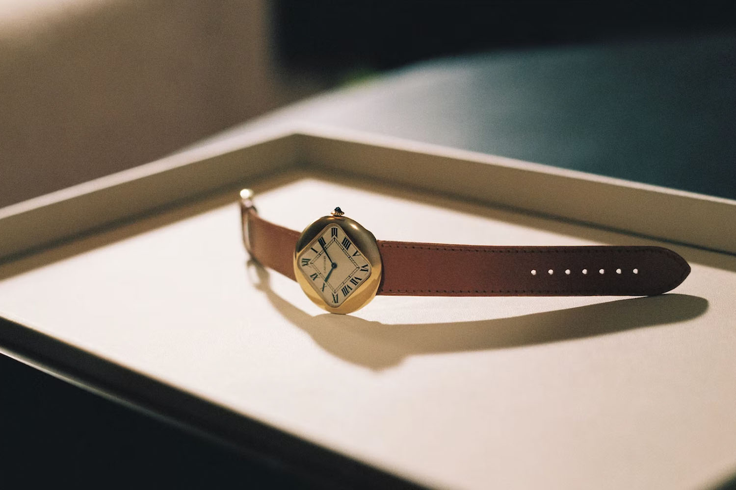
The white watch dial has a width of 28 mm.
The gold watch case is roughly 38 mm across.
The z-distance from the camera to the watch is 429 mm.
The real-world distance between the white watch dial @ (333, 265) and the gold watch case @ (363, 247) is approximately 14 mm.
